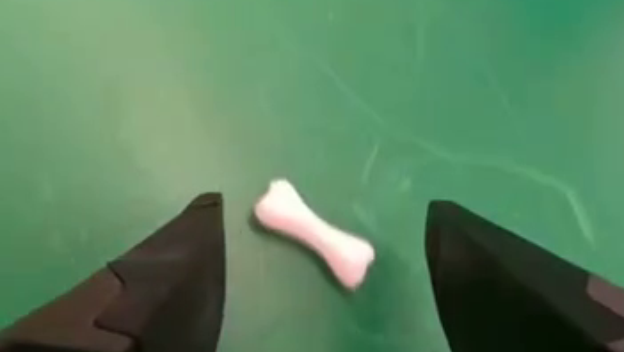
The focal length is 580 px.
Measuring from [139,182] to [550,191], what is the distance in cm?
9.8

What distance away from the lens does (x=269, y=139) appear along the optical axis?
5.02 inches

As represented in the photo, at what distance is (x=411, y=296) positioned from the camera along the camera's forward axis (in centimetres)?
13.0

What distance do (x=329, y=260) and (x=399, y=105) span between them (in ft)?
0.14

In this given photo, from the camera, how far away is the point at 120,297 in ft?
0.22

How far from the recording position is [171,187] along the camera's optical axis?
0.393 ft

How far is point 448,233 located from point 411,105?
53 millimetres

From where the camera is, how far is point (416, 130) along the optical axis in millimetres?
140

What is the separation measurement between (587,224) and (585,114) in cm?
3.1

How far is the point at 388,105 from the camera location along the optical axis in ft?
0.46

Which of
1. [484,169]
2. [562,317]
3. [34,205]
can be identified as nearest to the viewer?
[562,317]

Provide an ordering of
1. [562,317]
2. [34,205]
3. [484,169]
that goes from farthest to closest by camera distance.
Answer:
[484,169]
[34,205]
[562,317]

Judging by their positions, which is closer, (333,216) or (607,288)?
(607,288)

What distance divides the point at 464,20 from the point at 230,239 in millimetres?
86

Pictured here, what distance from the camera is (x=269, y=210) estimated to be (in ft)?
0.41

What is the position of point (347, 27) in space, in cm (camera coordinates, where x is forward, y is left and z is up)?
(14.3, -0.9, 3.8)

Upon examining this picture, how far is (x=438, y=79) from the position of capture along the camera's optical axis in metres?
0.15

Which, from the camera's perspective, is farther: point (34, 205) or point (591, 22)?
point (591, 22)

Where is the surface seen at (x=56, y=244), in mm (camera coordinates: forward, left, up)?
(114, 52, -14)

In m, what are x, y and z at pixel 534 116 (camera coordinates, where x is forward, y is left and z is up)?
(0.150, -0.057, 0.016)

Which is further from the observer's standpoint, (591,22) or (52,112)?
(591,22)

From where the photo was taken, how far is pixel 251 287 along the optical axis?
0.12 metres
